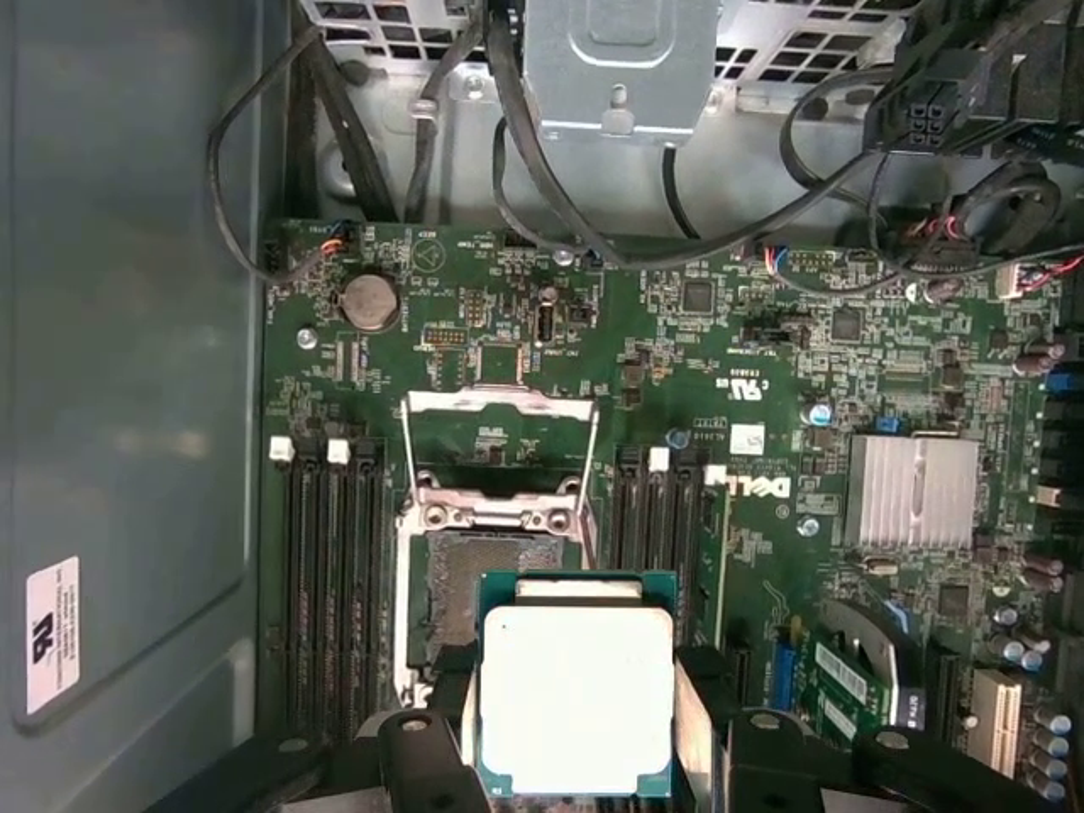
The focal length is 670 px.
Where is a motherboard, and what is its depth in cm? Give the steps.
Position in the image: (486, 402)
Opposite edges: (263, 473), (1050, 531)
Span in the image = √((1050 − 263)² + (531 − 473)²) = 789 px
Actual span ≈ 31.0 cm
Distance from the camera = focal length × actual span / span in the image = 670 × 31.0 / 789 = 26.3 cm
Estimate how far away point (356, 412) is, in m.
0.256
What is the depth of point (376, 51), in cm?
24.8
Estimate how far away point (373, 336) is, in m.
0.254
